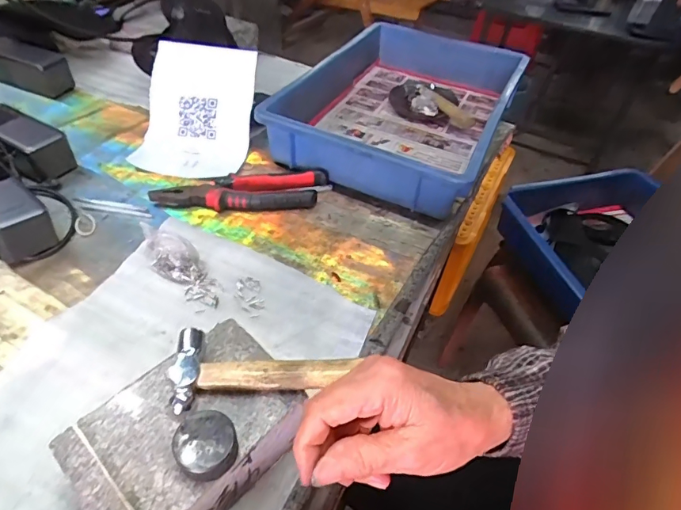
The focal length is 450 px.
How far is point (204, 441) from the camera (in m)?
0.276
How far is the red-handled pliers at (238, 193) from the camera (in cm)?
57.0
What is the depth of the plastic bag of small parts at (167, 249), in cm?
47.8
